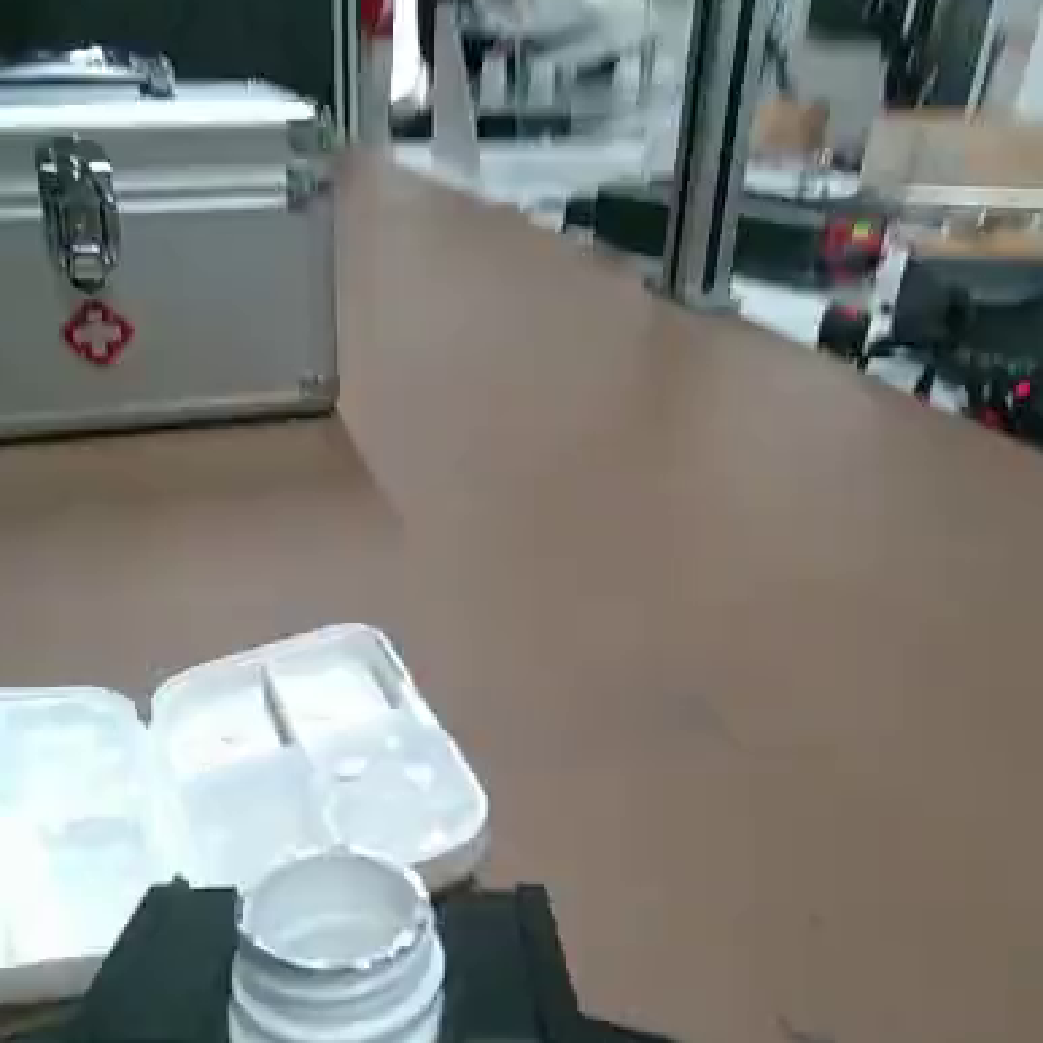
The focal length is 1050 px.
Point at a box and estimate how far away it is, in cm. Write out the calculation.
Position in the image: (76, 238)
Opposite edges: (44, 61), (76, 428)
Size in pixels = √((76 - 44)² + (428 - 61)²) = 368 px
Physical size ≈ 17.4 cm
Distance from the camera = focal length × physical size / size in pixels = 1050 × 17.4 / 368 = 49.6 cm
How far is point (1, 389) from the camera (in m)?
0.52
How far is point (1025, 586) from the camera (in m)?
0.42
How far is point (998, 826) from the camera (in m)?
0.29
